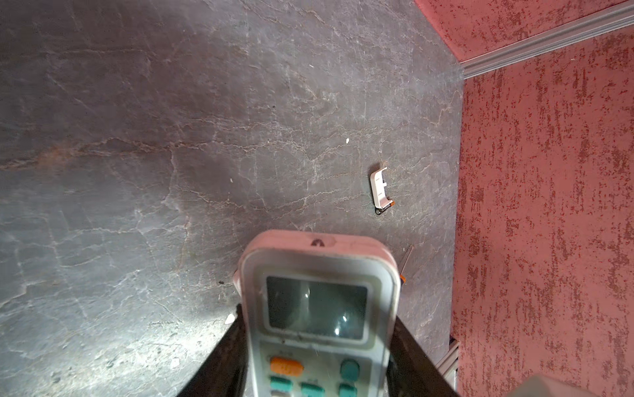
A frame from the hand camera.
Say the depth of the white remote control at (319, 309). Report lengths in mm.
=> 76 millimetres
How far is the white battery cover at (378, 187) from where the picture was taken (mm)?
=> 355 millimetres
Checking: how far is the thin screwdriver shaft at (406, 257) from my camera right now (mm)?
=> 431 millimetres
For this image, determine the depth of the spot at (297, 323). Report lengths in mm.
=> 78 millimetres
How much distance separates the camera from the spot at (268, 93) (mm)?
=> 230 millimetres
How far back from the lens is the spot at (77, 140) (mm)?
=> 143 millimetres
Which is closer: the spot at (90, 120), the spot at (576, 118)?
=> The spot at (90, 120)
